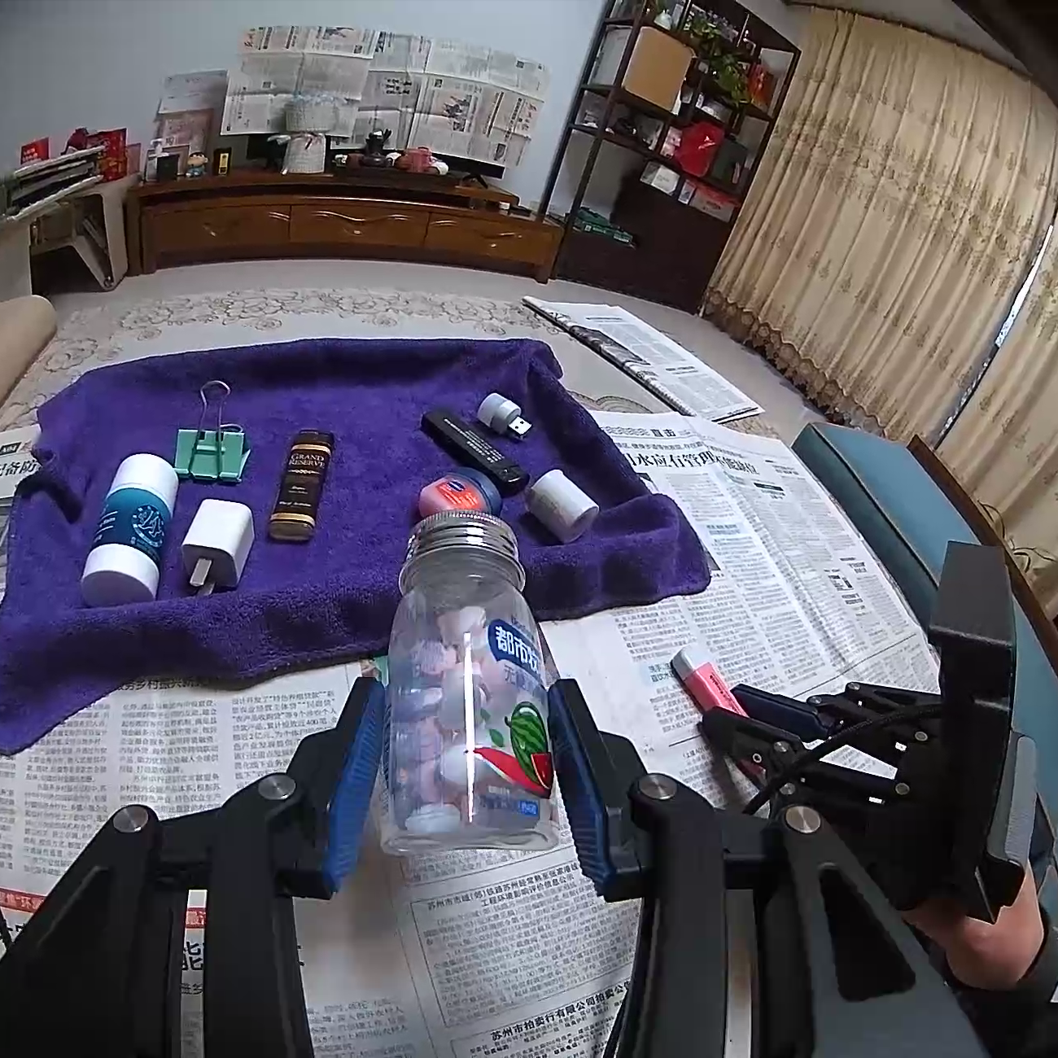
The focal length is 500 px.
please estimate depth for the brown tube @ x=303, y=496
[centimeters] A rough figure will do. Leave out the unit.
24

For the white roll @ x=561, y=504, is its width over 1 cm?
Yes

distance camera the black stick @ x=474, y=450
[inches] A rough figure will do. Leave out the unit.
12

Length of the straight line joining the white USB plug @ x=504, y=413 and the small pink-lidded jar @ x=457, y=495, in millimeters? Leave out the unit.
95

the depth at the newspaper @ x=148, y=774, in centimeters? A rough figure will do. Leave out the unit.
15

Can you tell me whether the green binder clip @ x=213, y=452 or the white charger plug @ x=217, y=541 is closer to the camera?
white charger plug

